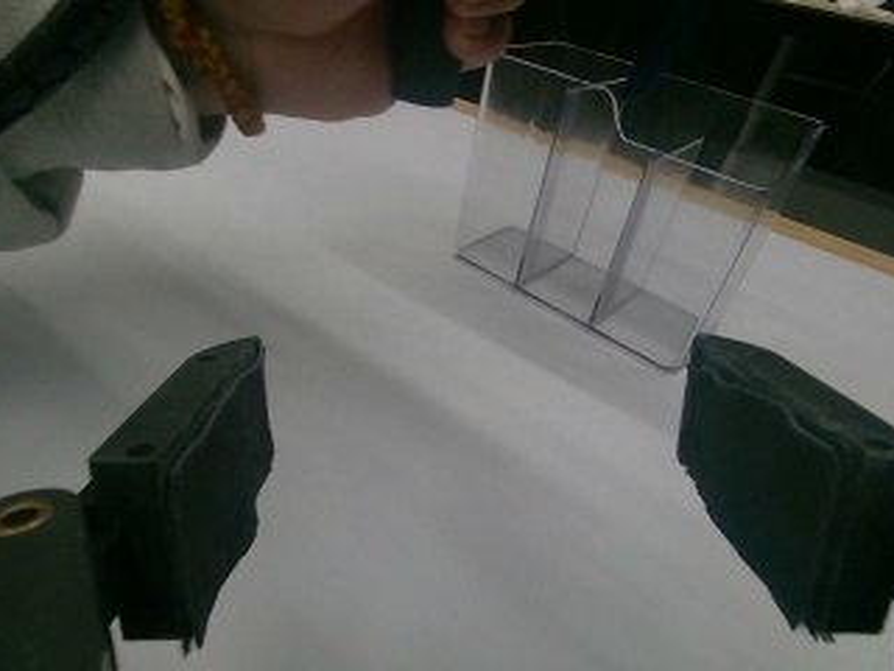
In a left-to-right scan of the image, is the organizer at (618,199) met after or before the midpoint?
After
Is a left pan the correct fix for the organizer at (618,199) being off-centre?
No
